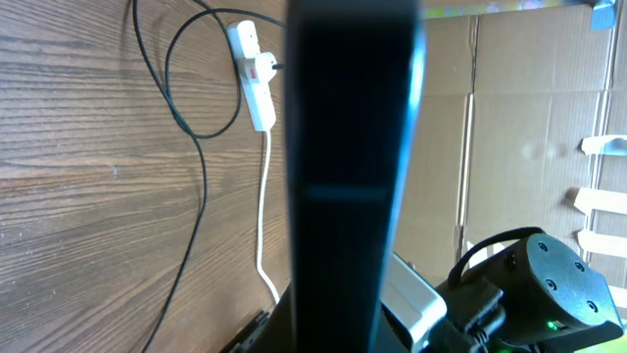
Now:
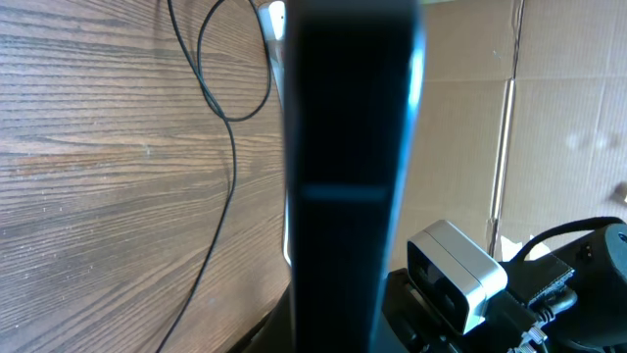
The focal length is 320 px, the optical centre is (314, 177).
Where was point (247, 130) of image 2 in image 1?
[217, 147]
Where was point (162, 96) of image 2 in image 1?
[129, 116]
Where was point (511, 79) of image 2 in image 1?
[471, 94]
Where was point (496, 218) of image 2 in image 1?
[462, 224]
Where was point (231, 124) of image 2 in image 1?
[201, 141]
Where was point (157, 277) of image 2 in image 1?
[125, 299]
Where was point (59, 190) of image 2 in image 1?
[19, 215]
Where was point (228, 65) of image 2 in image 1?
[197, 83]
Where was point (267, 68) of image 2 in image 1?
[237, 85]
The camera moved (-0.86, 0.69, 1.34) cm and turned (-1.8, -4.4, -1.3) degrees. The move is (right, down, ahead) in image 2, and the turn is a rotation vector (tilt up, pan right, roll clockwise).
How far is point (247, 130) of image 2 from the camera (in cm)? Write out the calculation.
In image 1: (217, 147)
Lens distortion: small
Corrected for the turn = (217, 147) rotated by (1.8, 4.4, 1.3) degrees = (244, 136)
Disparity in y = 136 - 130 = 6 px, too small to triangulate
Depth by eye ~ 54.3 cm
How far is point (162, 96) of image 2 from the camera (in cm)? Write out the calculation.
In image 1: (129, 116)
Lens distortion: small
Corrected for the turn = (129, 116) rotated by (1.8, 4.4, 1.3) degrees = (161, 104)
Disparity in y = 104 - 96 = 8 px, too small to triangulate
Depth by eye ~ 38.5 cm
